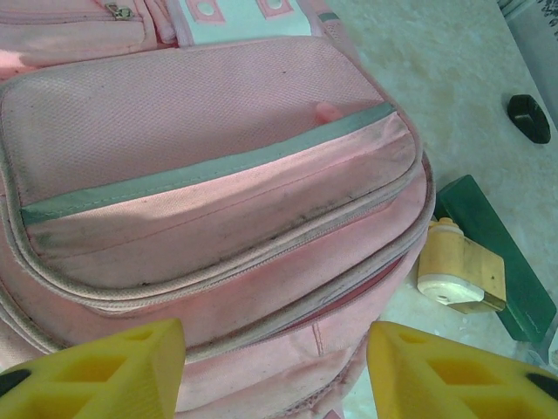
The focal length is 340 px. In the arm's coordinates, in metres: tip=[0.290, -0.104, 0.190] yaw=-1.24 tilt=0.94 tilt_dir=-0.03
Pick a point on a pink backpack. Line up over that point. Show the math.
Pink backpack: pixel (227, 181)
Where the gripper would land: (205, 344)
Gap right in the image ≈ -0.002 m
Gap up in the image ≈ 0.071 m
Image right, in the arm's axes = (cos(yaw), sin(yaw)) = (cos(-1.24), sin(-1.24)) = (0.325, -0.946)
Image up, in the arm's axes = (-sin(yaw), cos(yaw)) = (0.946, 0.325)
Move = gap right × image right + gap up × image up = -0.002 × (0.325, -0.946) + 0.071 × (0.946, 0.325) = (0.067, 0.025) m
New position = tip + move = (0.290, -0.104) + (0.067, 0.025) = (0.357, -0.079) m
Length of the move = √(0.067² + 0.025²) = 0.072 m
Already lined up (within 0.02 m)? 0.072 ≥ 0.02, so no
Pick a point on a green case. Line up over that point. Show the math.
Green case: pixel (529, 312)
Where the gripper would land: (205, 344)
Gap right in the image ≈ 0.394 m
Gap up in the image ≈ 0.045 m
Image right, in the arm's axes = (cos(yaw), sin(yaw)) = (cos(-1.24), sin(-1.24)) = (0.325, -0.946)
Image up, in the arm's axes = (-sin(yaw), cos(yaw)) = (0.946, 0.325)
Move = gap right × image right + gap up × image up = 0.394 × (0.325, -0.946) + 0.045 × (0.946, 0.325) = (0.171, -0.358) m
New position = tip + move = (0.290, -0.104) + (0.171, -0.358) = (0.461, -0.462) m
Length of the move = √(0.171² + (-0.358)²) = 0.397 m
Already lined up (within 0.02 m)? 0.397 ≥ 0.02, so no
